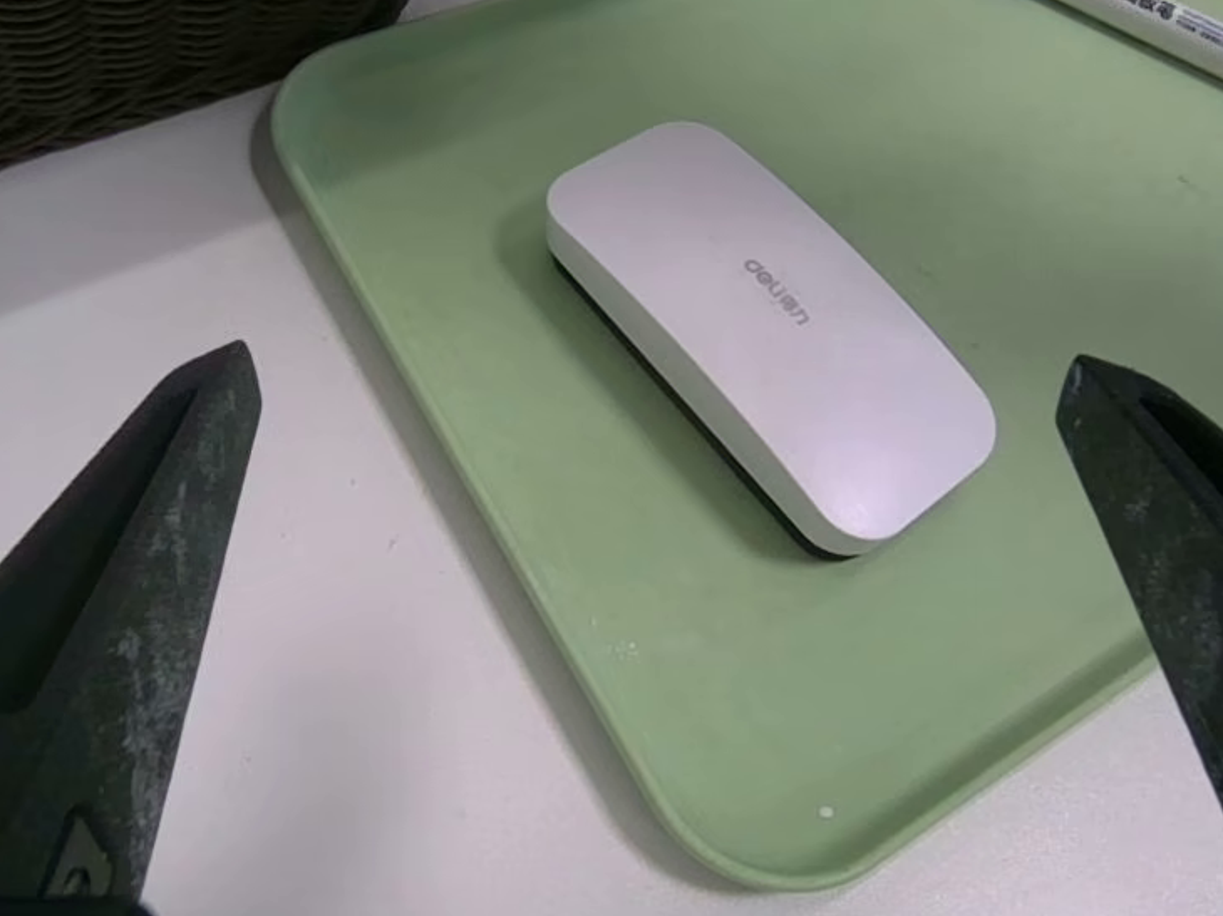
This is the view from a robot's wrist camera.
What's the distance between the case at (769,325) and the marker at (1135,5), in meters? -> 0.223 meters
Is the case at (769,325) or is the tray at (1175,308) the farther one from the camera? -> The tray
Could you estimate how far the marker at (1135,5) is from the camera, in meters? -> 0.380 meters
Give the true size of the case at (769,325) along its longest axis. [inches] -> 5.1 inches
